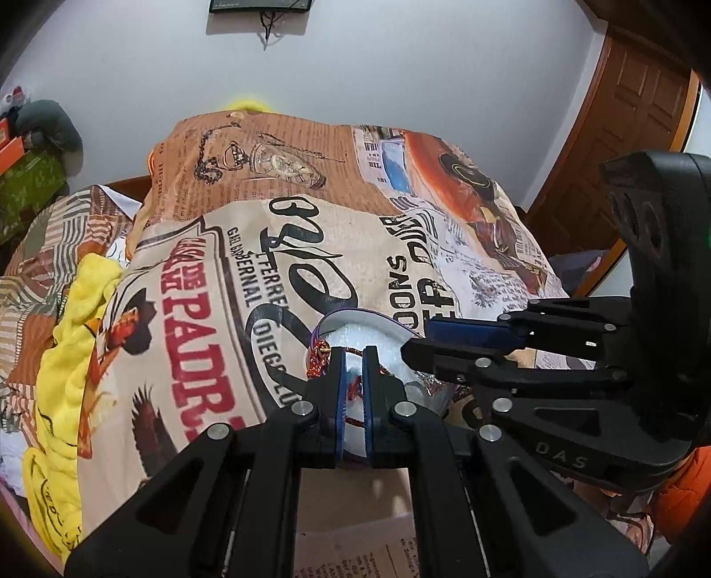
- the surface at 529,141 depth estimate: 144.4 cm
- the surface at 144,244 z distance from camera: 26.1 cm
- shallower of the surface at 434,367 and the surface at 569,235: the surface at 434,367
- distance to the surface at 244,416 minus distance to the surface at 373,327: -5.6 cm
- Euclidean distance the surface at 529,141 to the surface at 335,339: 206.4 cm
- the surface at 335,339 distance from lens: 18.0 cm
